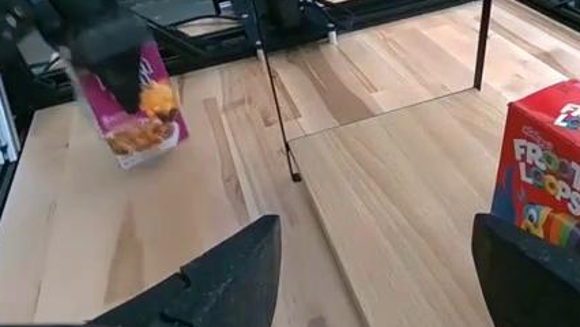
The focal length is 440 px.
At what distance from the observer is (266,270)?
0.295 ft

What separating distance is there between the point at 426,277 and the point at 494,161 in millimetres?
129

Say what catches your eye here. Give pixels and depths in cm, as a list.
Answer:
- pink cereal box (140,115): 45.0 cm

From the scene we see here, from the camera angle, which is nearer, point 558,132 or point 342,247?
point 558,132

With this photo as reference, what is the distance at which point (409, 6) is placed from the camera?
0.69 m

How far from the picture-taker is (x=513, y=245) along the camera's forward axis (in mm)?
80

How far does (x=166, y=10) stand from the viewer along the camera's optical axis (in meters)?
0.88

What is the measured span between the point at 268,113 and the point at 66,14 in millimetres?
233

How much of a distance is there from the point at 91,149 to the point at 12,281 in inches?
7.11

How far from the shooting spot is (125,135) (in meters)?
0.46

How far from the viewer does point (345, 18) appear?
2.227 ft

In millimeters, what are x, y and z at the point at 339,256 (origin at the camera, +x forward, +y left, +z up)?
(305, -35, -65)

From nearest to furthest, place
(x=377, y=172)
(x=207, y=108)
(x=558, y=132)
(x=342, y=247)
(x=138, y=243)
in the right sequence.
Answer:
1. (x=558, y=132)
2. (x=342, y=247)
3. (x=377, y=172)
4. (x=138, y=243)
5. (x=207, y=108)

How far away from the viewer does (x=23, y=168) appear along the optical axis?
53.7 centimetres

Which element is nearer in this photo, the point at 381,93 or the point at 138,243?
the point at 138,243

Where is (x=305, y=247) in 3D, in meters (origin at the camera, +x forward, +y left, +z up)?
(0.373, -0.014, -0.070)

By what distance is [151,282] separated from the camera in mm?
374

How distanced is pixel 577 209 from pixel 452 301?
10.7 centimetres
